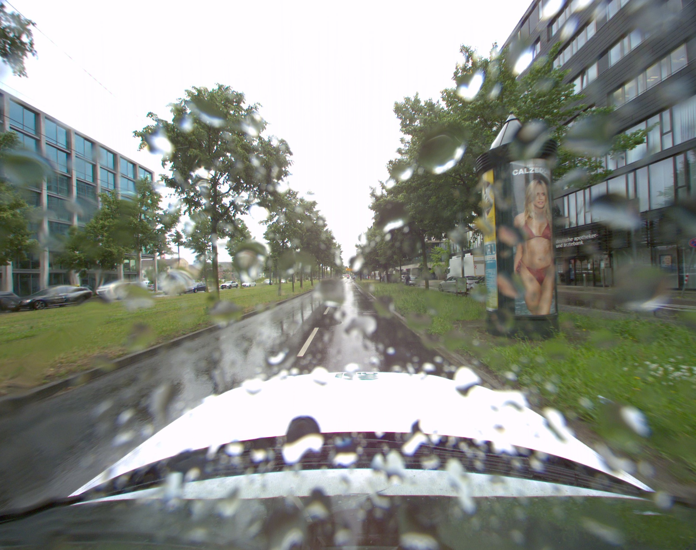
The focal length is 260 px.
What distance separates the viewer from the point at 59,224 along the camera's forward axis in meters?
36.9

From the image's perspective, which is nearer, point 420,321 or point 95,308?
point 420,321

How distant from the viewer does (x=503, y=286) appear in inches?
238

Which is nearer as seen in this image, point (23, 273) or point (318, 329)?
point (318, 329)

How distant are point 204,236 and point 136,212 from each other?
34.4ft

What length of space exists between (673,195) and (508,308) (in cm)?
1930

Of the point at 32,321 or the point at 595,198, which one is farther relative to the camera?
the point at 595,198

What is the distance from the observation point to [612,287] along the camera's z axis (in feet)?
60.6

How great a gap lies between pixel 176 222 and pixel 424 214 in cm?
2132

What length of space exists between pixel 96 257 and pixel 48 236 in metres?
14.1

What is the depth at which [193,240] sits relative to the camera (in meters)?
29.8

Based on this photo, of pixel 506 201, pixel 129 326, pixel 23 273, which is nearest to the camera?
pixel 506 201

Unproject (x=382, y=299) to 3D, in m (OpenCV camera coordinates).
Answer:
(1.93, 1.65, 16.82)

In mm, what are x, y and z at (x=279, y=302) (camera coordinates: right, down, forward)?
(-4434, 1718, 15821)

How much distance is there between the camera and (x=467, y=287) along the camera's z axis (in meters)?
15.3

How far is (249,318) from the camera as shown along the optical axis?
1043 centimetres

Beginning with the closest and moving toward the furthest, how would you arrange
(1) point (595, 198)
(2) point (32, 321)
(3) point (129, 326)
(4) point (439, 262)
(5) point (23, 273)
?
(3) point (129, 326) < (2) point (32, 321) < (1) point (595, 198) < (5) point (23, 273) < (4) point (439, 262)

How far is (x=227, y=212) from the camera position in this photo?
12.3 meters

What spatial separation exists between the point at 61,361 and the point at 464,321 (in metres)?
9.25

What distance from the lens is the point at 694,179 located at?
580 inches

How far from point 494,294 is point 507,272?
617mm

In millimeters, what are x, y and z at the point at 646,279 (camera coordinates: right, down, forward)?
(19654, 397, 17420)

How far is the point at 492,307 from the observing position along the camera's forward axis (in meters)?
6.34
